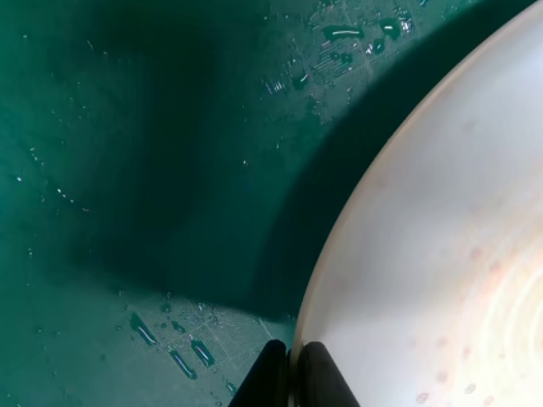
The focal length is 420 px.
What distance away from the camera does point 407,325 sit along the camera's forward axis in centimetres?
10.7

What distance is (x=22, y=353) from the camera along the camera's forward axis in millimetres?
104

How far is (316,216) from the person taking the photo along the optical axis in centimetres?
9.9

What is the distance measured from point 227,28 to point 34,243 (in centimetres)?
6.4

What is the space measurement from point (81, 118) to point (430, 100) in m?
0.076

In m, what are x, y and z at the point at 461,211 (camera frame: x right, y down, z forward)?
(0.046, 0.002, 0.099)

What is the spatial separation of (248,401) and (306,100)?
0.061m

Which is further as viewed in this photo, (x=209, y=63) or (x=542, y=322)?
(x=542, y=322)

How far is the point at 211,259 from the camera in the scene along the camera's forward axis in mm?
101

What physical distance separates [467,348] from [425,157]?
5.5 cm

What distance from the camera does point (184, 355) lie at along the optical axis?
0.355 ft

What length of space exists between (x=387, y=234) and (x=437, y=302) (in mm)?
24

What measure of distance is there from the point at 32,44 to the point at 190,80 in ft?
0.101

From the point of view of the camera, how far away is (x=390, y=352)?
0.109 metres

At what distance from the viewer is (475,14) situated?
0.089 m

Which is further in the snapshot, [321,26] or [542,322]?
[542,322]

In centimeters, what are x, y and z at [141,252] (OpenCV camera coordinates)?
(-3.0, 1.1, 9.9)

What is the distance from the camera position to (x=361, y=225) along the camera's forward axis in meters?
0.099

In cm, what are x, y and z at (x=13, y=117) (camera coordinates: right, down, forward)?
(-5.3, -1.8, 8.9)

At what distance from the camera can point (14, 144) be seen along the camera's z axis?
0.296 ft
